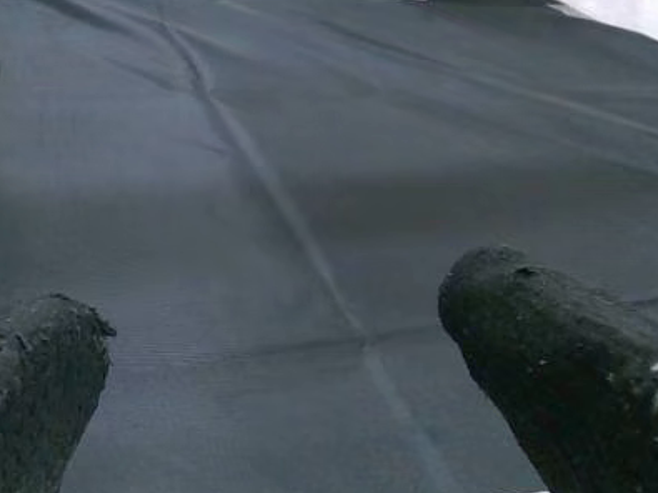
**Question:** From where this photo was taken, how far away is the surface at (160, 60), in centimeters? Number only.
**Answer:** 40.4

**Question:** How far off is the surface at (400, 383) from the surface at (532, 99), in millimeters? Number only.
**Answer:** 281

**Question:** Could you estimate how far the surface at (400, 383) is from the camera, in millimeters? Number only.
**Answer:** 220

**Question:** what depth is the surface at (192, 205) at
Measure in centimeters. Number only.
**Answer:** 28.3

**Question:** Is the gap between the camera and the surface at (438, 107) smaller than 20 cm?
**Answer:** No.

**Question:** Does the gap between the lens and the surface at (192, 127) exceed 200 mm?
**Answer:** Yes.

